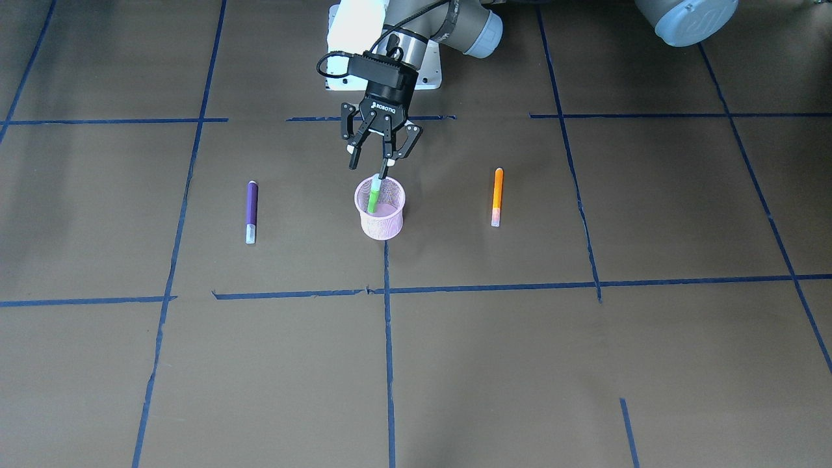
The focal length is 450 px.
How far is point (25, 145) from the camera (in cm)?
92.1
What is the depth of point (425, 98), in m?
1.023
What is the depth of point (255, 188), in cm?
90.2
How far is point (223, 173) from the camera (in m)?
0.920
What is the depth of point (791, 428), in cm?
76.8
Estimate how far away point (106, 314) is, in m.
0.791
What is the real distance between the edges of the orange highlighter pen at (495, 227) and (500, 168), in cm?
13.1
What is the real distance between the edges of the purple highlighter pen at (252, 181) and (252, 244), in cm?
13.3
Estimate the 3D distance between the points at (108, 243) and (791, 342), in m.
1.281
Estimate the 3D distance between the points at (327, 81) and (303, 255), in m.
0.426
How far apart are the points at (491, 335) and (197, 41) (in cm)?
95.0
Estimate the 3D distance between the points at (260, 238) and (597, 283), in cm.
65.2
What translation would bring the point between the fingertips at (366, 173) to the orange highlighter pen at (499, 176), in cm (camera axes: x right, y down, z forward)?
25.8, -1.8, 17.4
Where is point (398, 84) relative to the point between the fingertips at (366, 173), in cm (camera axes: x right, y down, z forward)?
5.7, -12.7, -6.8
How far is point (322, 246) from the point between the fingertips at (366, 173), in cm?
19.0
